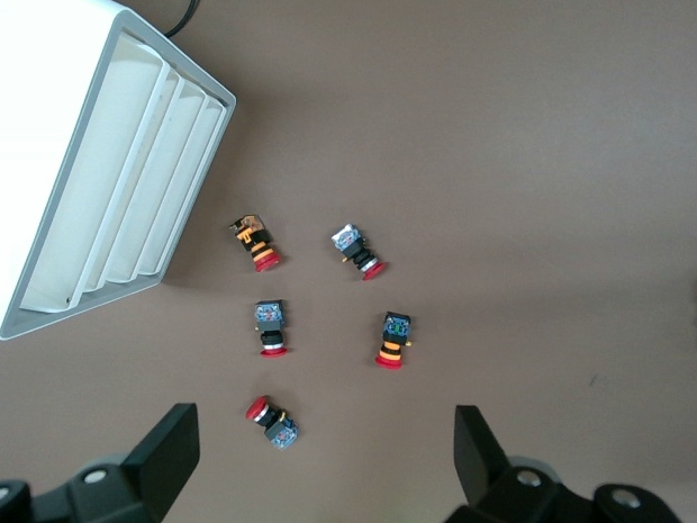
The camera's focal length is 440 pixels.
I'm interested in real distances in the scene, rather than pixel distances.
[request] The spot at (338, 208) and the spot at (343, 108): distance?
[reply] 13.6 cm or so.
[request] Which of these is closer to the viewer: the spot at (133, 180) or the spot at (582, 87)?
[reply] The spot at (133, 180) is nearer the lens.
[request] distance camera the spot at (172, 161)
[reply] Roughly 51.5 cm from the viewpoint.
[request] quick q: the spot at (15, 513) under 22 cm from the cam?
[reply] yes
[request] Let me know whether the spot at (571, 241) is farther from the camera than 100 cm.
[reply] no
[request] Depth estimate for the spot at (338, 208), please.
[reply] Its depth is about 61.3 cm.
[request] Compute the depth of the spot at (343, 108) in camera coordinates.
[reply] It's roughly 59.6 cm from the lens.
